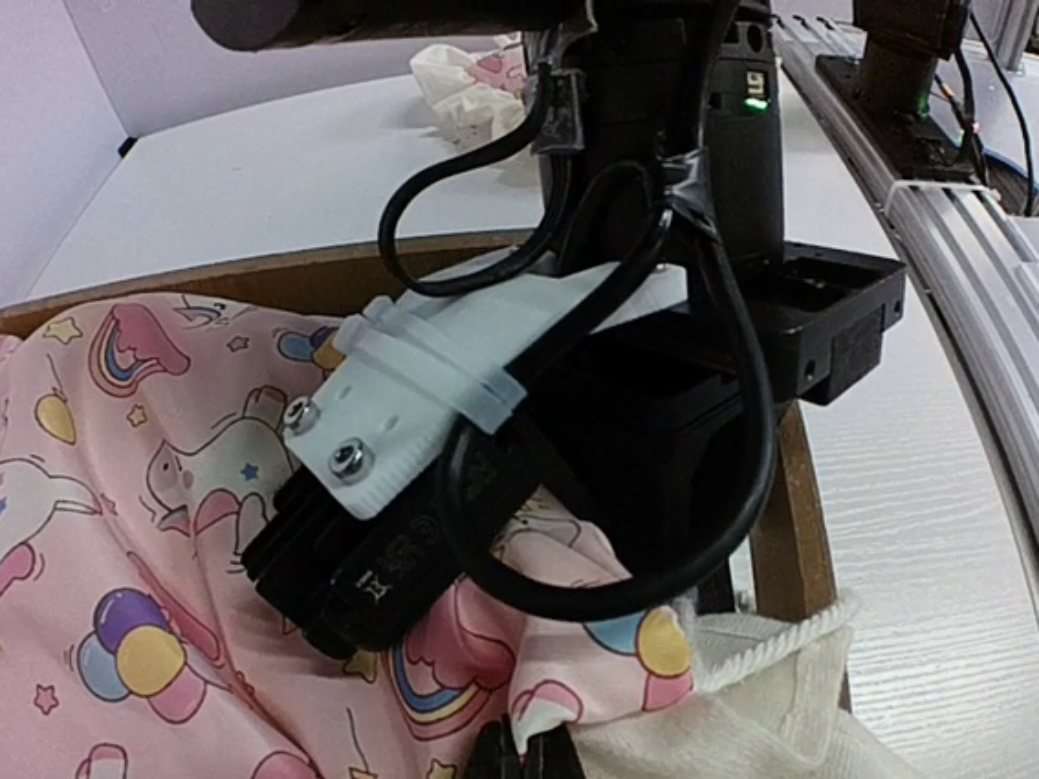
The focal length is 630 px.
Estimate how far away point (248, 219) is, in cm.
43.5
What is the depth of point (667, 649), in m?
0.091
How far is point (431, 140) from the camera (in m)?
0.464
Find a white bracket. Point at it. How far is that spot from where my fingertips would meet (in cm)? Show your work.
Where the fingertips would meet: pixel (528, 752), depth ≈ 9.3 cm
White bracket: pixel (459, 369), depth ≈ 9.3 cm
Ahead = object depth - fingertip depth = 9.3 - 9.3 = 0.0 cm
Right of the fingertips ≈ -1.0 cm
Down from the fingertips ≈ -6.2 cm
Straight-line distance = sqrt(ahead^2 + right^2 + down^2) = sqrt(0.0^2 + (-1.0)^2 + (-6.2)^2) = 6.3 cm
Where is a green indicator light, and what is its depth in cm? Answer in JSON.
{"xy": [755, 101], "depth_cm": 10.8}
